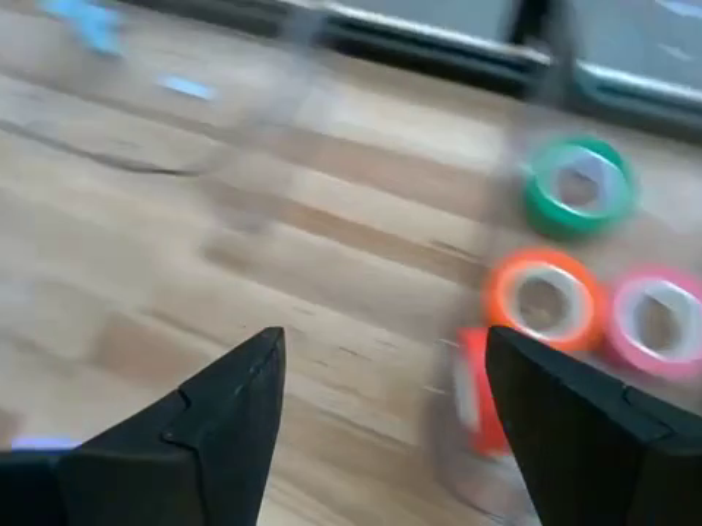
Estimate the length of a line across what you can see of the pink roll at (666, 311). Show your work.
Actual size: about 5.9 cm
Edges: (666, 269), (666, 377)
Size in the image = 377 - 269 = 108 px
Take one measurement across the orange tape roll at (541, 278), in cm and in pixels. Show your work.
Actual size: about 6.5 cm
Edges: (492, 274), (605, 318)
Size in the image = sqrt((605 - 492)^2 + (318 - 274)^2) = 121 px
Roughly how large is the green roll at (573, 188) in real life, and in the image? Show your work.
Actual size: about 6.2 cm
Edges: (525, 188), (635, 188)
Size in the image = 635 - 525 = 110 px
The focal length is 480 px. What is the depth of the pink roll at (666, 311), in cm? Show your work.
Depth = focal length * actual size / size in the image = 480 * 5.9 / 108 = 26.2 cm
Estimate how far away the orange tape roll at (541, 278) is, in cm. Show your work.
Depth = focal length * actual size / size in the image = 480 * 6.5 / 121 = 25.8 cm
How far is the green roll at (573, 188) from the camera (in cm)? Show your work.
Depth = focal length * actual size / size in the image = 480 * 6.2 / 110 = 27.1 cm
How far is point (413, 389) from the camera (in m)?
0.286
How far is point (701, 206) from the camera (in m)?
0.296
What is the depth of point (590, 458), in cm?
6.9
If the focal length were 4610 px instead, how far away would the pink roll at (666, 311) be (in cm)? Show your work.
Depth = focal length * actual size / size in the image = 4610 * 5.9 / 108 = 251.8 cm
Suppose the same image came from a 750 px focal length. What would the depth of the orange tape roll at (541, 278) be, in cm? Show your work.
Depth = focal length * actual size / size in the image = 750 * 6.5 / 121 = 40.3 cm
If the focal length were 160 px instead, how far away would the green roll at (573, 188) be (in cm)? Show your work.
Depth = focal length * actual size / size in the image = 160 * 6.2 / 110 = 9.0 cm
